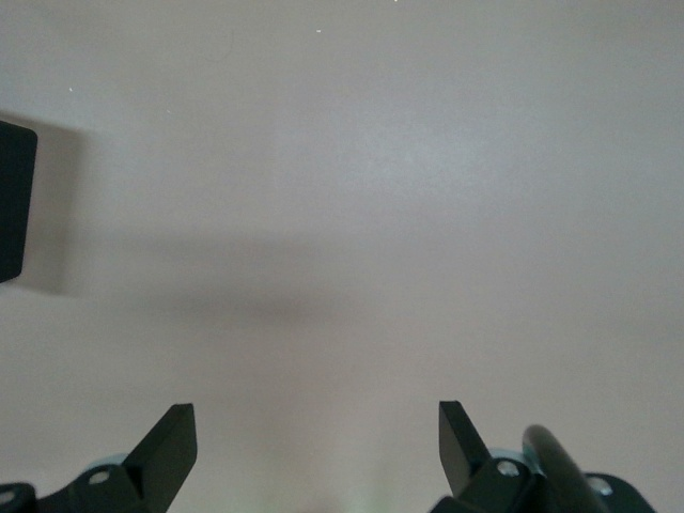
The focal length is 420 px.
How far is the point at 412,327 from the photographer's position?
2.101 feet

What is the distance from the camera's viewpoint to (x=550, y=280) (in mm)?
629

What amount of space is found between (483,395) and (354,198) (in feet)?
1.232

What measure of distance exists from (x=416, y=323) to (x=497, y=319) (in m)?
0.126

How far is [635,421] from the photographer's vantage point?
666 millimetres

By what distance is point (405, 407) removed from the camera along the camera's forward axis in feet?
2.171

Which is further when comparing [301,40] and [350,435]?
[350,435]

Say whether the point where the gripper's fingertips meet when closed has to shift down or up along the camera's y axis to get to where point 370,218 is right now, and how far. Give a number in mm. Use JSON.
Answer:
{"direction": "up", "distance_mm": 118}

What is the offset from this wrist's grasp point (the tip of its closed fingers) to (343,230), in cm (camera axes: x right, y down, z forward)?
(0.9, -10.1, 45.3)

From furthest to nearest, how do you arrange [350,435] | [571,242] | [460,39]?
[350,435] > [571,242] > [460,39]

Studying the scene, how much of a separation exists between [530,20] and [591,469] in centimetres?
70.6

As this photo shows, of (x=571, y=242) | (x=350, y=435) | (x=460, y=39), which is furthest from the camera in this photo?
(x=350, y=435)

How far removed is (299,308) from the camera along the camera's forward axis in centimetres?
63.5

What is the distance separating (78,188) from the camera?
1.990 ft

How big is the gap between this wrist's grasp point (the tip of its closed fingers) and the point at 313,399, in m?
0.523

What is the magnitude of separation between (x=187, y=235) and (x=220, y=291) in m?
0.097

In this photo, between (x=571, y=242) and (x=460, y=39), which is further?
(x=571, y=242)

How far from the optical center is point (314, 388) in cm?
65.6

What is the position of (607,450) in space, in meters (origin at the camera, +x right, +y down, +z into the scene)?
(0.432, 0.317, 0.674)

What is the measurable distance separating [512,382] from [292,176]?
0.469 meters

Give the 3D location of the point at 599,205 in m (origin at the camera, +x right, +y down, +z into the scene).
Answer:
(0.378, -0.078, 0.610)

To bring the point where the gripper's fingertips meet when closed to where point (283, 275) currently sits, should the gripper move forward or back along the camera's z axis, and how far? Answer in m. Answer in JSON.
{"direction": "forward", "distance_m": 0.463}

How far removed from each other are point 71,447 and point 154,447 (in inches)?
28.47

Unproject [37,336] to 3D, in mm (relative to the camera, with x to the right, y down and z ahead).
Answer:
(-481, 122, 642)

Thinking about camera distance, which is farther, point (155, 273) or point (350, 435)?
point (350, 435)

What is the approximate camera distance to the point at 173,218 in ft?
2.014

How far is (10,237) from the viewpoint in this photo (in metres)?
0.579
